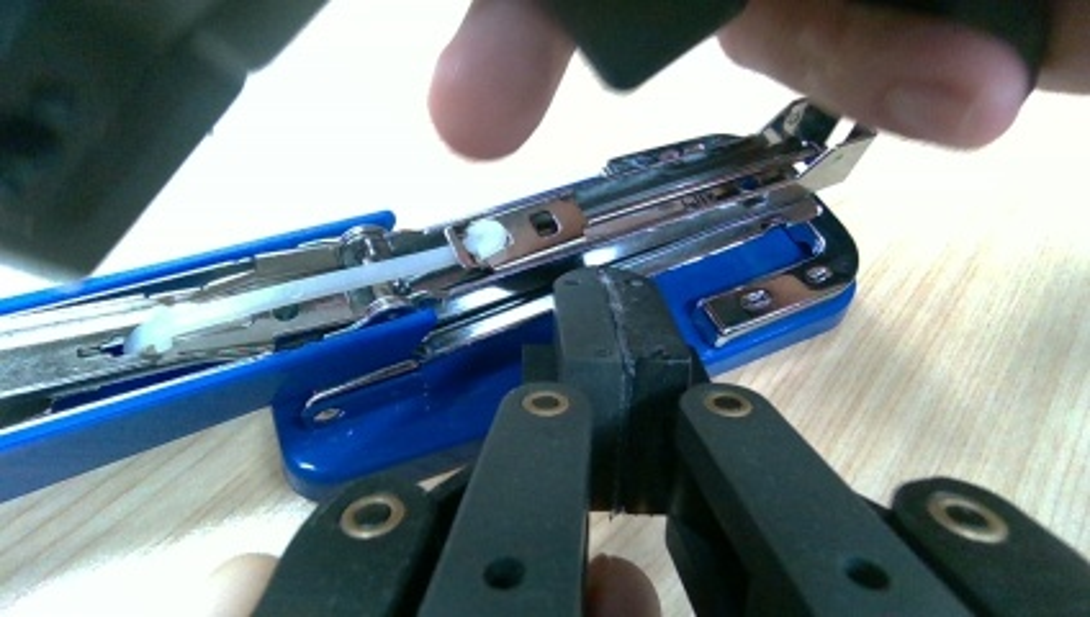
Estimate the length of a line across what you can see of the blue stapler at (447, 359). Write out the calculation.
Physical size ≈ 3.9 cm
Opposite edges: (415, 229), (468, 440)
Apparent size = √((468 − 415)² + (440 − 229)²) = 218 px
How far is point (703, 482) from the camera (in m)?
0.062
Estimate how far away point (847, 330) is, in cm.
13.6
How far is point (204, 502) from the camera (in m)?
0.100
